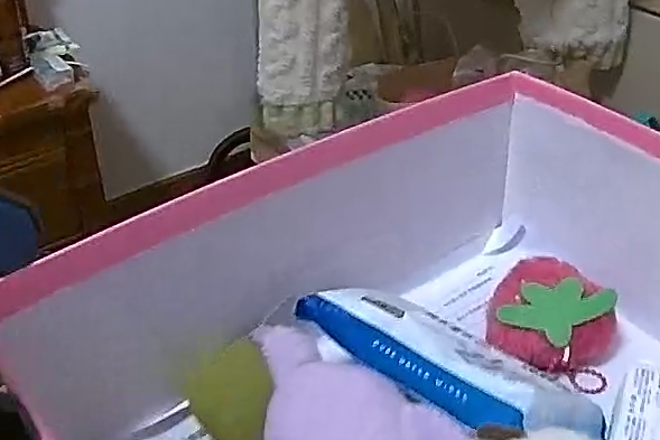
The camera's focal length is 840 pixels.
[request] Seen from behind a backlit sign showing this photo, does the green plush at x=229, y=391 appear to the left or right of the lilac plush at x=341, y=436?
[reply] right
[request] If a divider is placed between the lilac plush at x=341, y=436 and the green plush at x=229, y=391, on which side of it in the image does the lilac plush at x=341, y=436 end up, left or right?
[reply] right
